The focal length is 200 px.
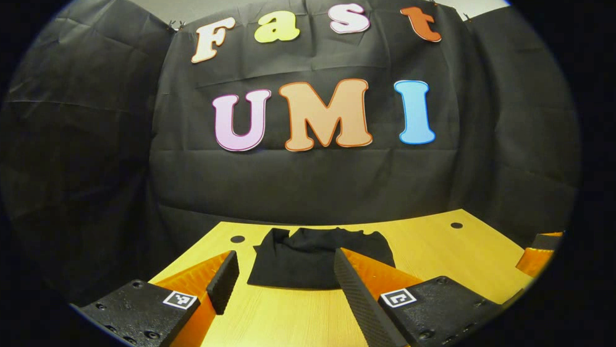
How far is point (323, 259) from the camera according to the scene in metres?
0.47

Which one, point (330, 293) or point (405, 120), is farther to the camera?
point (405, 120)

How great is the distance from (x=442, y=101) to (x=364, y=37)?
1.438ft

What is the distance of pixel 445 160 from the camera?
0.67 metres

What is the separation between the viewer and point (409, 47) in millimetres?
557

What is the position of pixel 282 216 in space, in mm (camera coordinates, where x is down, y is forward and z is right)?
(206, 795, -102)

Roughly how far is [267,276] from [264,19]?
1.19 meters

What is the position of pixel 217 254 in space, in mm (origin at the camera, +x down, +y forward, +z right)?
(282, 494, -261)

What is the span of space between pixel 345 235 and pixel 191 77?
1.11 metres

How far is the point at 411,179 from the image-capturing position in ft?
2.32

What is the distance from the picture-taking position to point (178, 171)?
80.1 centimetres

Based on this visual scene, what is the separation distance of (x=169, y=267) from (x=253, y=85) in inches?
33.00

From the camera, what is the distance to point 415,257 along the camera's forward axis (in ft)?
1.42

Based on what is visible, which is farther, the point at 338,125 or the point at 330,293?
the point at 338,125

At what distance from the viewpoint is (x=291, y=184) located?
2.519 ft

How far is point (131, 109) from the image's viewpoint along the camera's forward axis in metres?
0.62

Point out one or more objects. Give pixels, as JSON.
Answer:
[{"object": "table", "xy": [262, 342]}]
